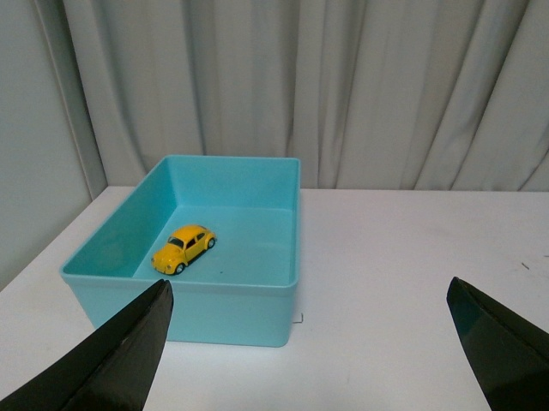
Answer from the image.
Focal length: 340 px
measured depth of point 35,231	509mm.
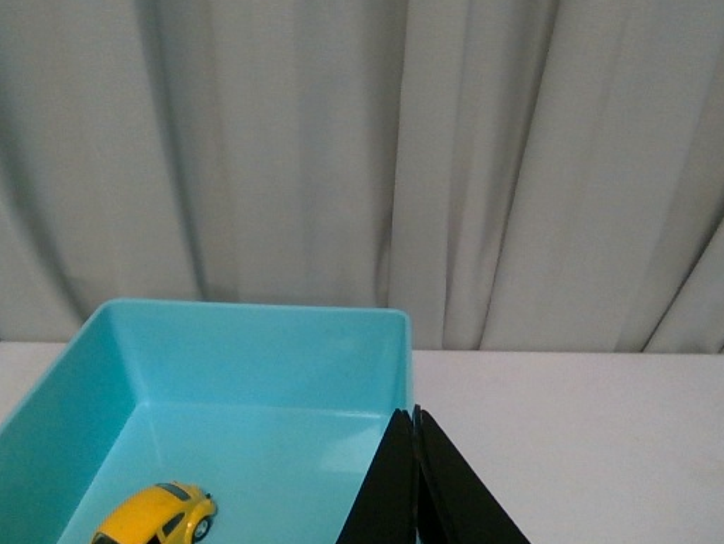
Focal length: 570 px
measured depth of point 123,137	413mm.
